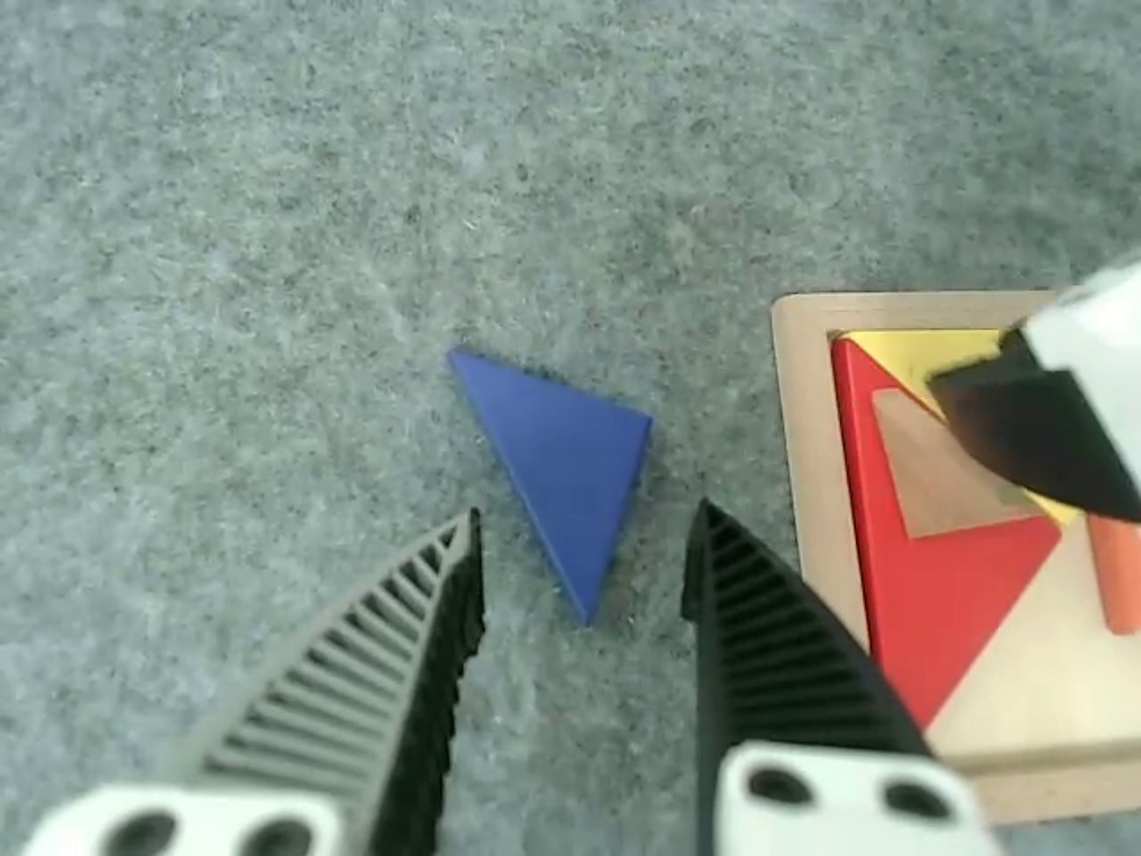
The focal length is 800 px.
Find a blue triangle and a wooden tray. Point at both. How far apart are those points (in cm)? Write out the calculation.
Blue triangle: pixel (567, 446), depth ≈ 17.6 cm
Wooden tray: pixel (1040, 723), depth ≈ 18.4 cm
Difference across the image ≈ 12.4 cm
Depth difference = 18.4 - 17.6 = 0.8 cm
Straight-line distance = √(difference across the image² + depth difference²) = √(12.4² + 0.8²) = 12.4 cm
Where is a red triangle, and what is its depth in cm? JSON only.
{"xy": [940, 592], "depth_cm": 18.2}
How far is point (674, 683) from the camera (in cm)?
17.7
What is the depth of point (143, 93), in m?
0.191
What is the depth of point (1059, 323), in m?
0.100
